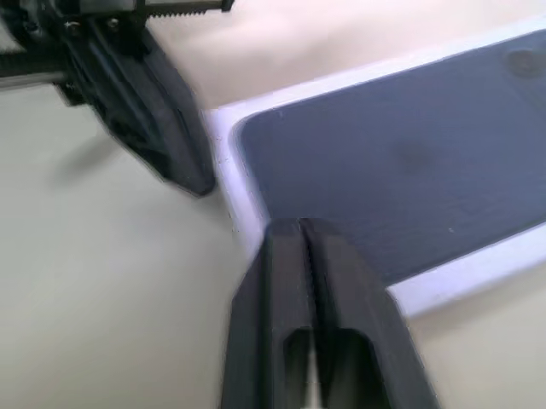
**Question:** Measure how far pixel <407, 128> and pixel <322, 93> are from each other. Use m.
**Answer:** 0.033

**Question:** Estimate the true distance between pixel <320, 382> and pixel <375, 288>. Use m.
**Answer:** 0.021

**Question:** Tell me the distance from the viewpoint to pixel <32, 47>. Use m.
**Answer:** 0.125

